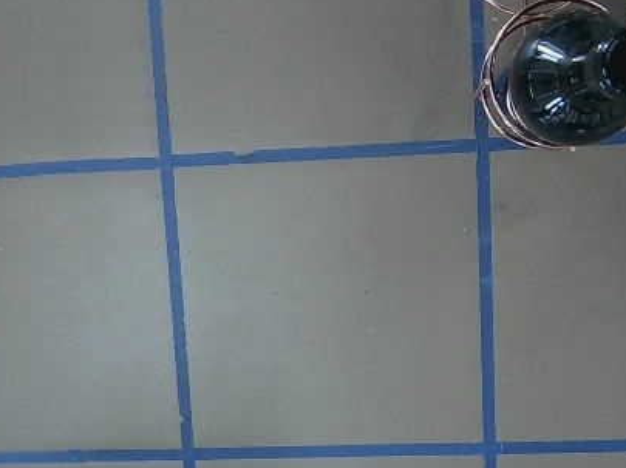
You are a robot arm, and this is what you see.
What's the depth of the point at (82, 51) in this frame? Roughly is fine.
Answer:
Around 57 centimeters.
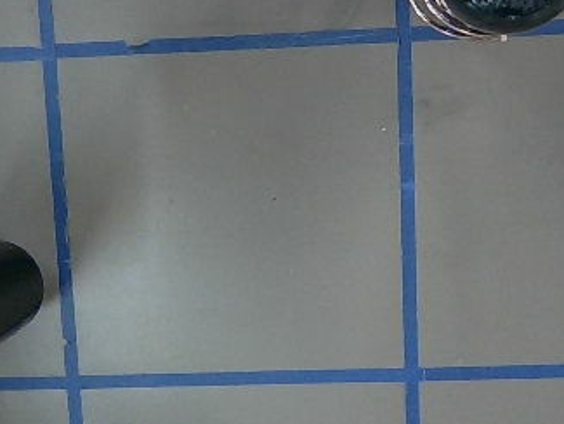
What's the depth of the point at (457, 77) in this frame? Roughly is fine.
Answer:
Around 53 centimeters.
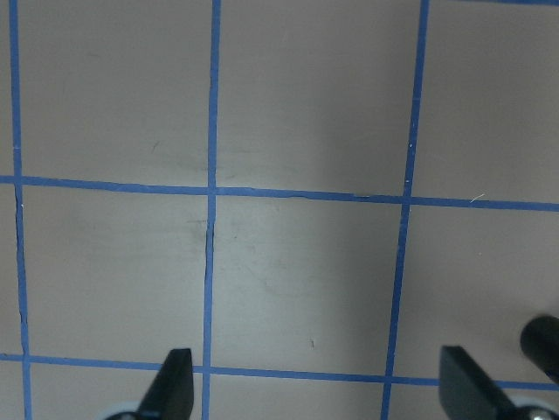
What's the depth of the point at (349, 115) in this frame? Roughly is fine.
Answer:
Around 48 centimeters.
